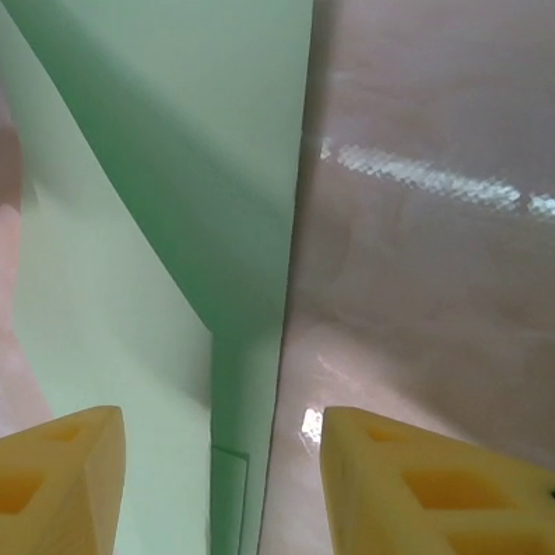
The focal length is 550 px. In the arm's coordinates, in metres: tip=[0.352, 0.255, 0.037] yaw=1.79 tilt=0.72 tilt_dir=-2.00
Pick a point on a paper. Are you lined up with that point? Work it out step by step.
Paper: at (157, 94)
Where the gripper would land, going straight down: (299, 388)
Offset right in the image ≈ -0.035 m
Offset up in the image ≈ 0.064 m
Image right, in the arm's axes = (cos(yaw), sin(yaw)) = (cos(1.79), sin(1.79)) = (-0.217, 0.976)
Image up, in the arm's axes = (-sin(yaw), cos(yaw)) = (-0.976, -0.217)
Move = offset right × image right + offset up × image up = -0.035 × (-0.217, 0.976) + 0.064 × (-0.976, -0.217) = (-0.055, -0.048) m
Goal = tip + move = (0.352, 0.255) + (-0.055, -0.048) = (0.297, 0.207) m
Distance to move = √((-0.055)² + (-0.048)²) = 0.073 m
Lined up (within 0.02 m)? 0.073 ≥ 0.02, so no
